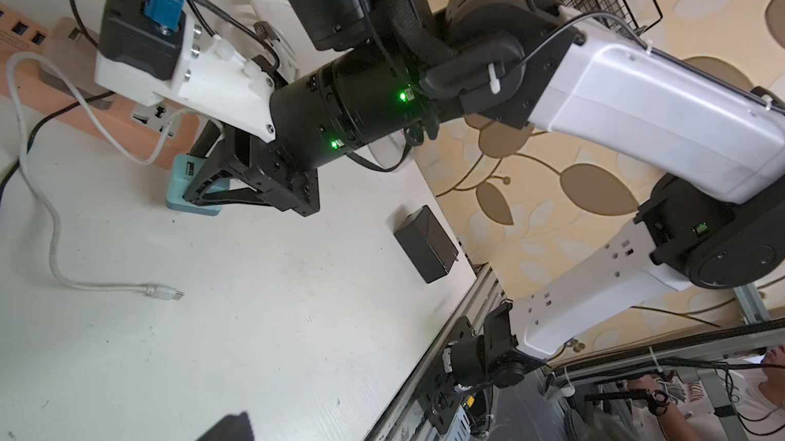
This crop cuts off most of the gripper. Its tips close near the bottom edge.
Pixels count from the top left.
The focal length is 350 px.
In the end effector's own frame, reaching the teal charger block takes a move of 192 mm left, 8 mm up and 221 mm forward.
